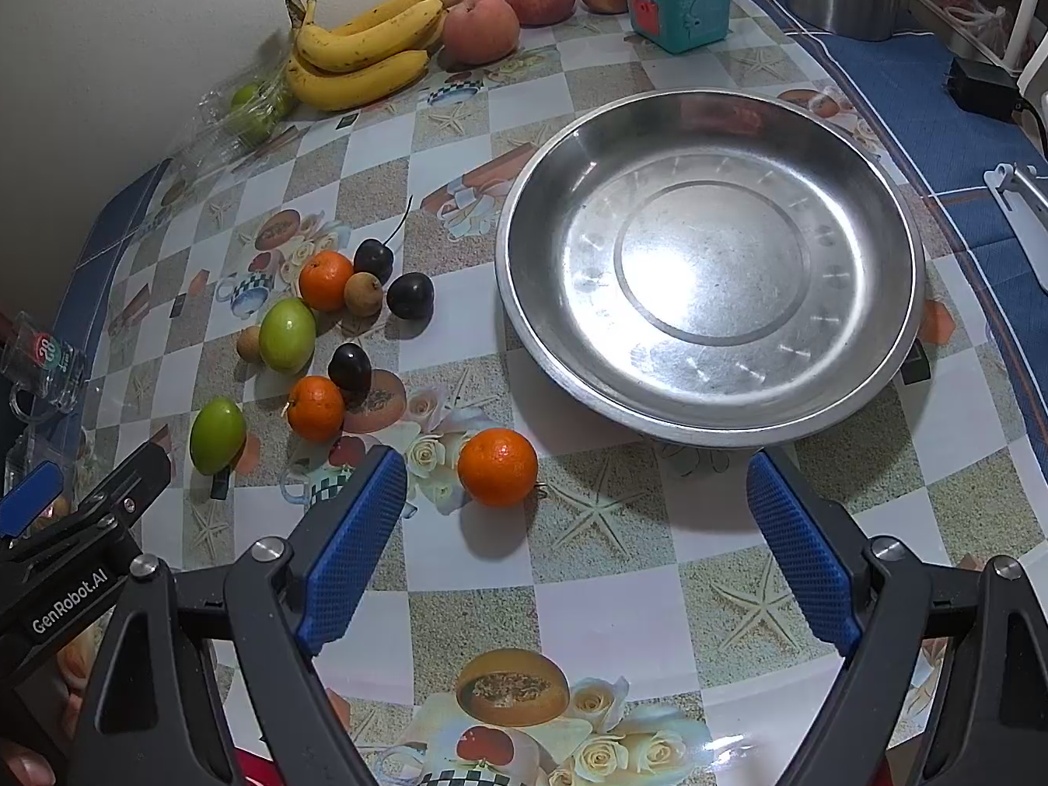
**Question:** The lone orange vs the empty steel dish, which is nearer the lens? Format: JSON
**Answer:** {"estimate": "lone orange"}

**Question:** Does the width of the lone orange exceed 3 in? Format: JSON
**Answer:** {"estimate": false}

